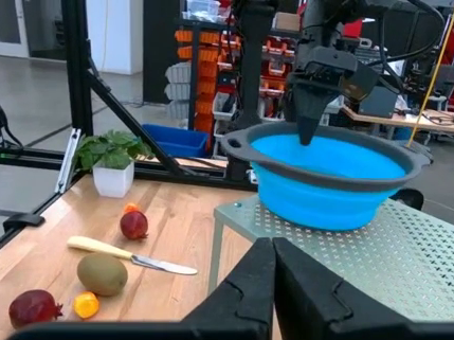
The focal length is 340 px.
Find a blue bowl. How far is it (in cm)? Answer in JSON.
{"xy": [327, 180], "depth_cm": 31.5}
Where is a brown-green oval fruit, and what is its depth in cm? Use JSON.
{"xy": [102, 270], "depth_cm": 44.9}
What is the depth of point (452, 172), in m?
3.792
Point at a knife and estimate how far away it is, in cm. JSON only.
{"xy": [80, 243], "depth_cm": 54.5}
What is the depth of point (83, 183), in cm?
76.2
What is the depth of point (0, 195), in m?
2.301
